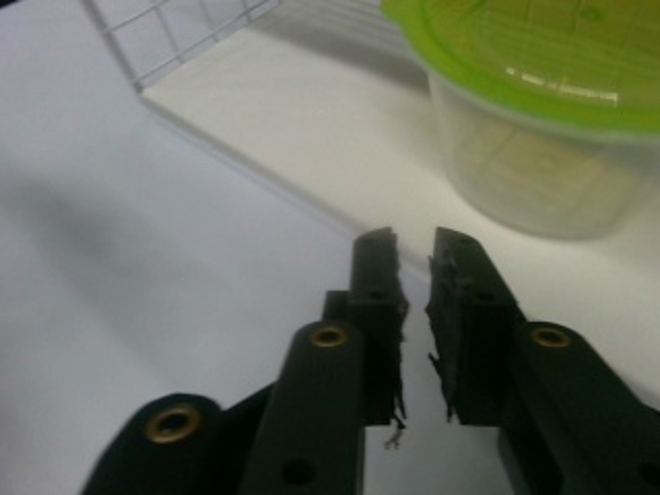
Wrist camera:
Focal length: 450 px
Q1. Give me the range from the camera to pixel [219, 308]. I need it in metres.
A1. 0.170 m

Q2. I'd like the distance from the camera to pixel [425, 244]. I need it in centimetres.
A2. 15.7 cm

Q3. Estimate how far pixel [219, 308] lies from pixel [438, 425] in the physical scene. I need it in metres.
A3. 0.088 m

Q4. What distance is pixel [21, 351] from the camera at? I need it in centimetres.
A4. 17.3 cm

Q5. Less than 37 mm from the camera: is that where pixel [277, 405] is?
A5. no

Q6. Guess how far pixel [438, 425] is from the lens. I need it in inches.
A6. 5.2 in

